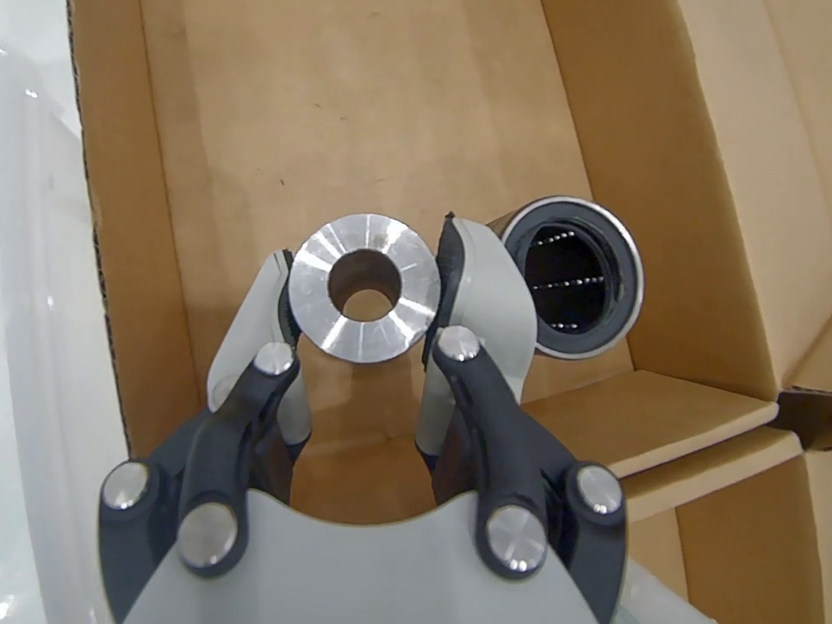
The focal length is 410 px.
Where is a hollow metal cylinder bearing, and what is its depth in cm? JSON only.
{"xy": [366, 251], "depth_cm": 11.0}
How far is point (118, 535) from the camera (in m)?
0.063
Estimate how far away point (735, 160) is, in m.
0.149
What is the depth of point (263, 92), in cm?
19.2
